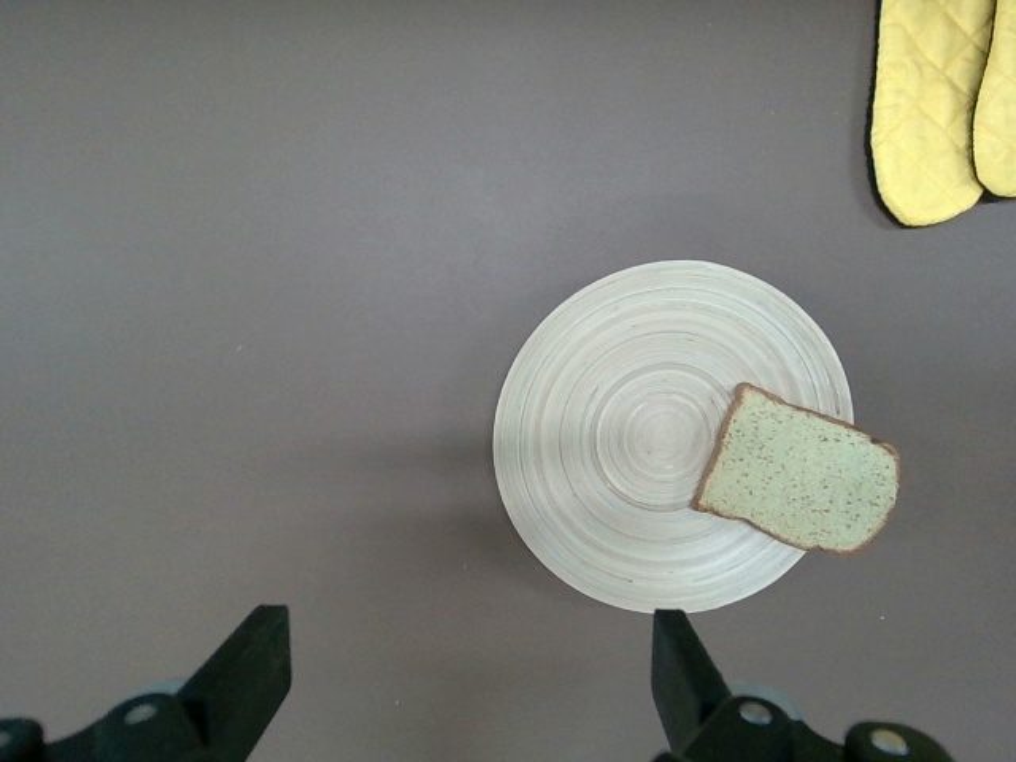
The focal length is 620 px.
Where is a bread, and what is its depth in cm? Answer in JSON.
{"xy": [791, 472], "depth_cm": 49.8}
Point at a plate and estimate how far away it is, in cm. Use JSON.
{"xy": [619, 389], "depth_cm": 53.2}
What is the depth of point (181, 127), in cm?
51.8
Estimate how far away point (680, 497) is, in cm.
54.2
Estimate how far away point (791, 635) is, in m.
0.57
